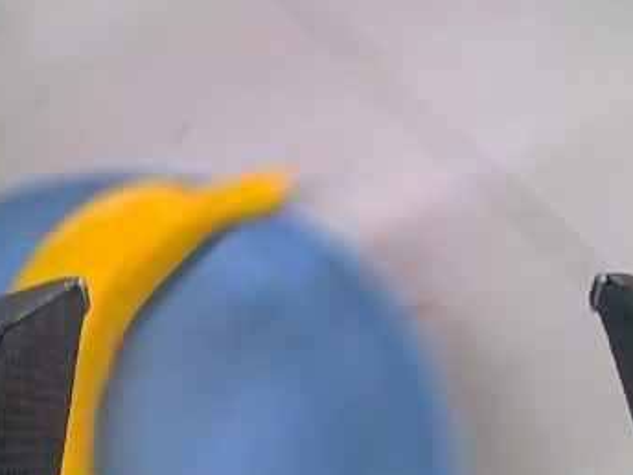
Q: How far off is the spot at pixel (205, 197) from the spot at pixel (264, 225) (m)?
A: Around 0.024 m, point to point.
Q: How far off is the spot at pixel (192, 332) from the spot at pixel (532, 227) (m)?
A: Around 0.141 m, point to point.
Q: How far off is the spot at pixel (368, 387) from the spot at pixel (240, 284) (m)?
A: Around 0.056 m, point to point.
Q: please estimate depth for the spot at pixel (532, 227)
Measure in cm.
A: Its depth is about 29.4 cm.
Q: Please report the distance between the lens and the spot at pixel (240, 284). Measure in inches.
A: It's about 9.8 in away.
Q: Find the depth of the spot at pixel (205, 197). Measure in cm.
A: 25.6 cm or so.
